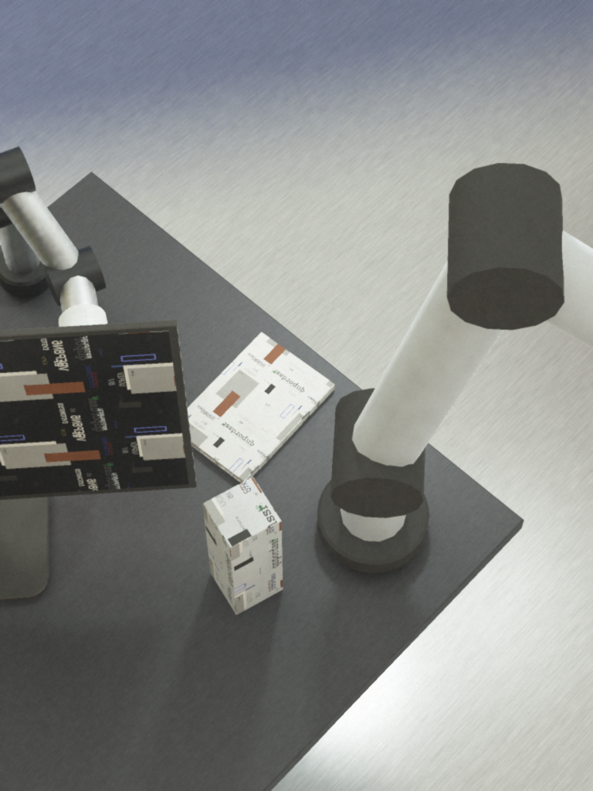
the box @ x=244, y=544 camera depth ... 6ft.
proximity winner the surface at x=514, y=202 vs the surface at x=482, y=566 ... The surface at x=514, y=202.
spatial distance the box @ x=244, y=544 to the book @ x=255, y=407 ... 1ft.
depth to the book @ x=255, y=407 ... 7ft.
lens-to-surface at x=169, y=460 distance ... 6ft.
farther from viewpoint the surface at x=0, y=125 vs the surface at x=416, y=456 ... The surface at x=0, y=125.
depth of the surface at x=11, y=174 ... 7ft.
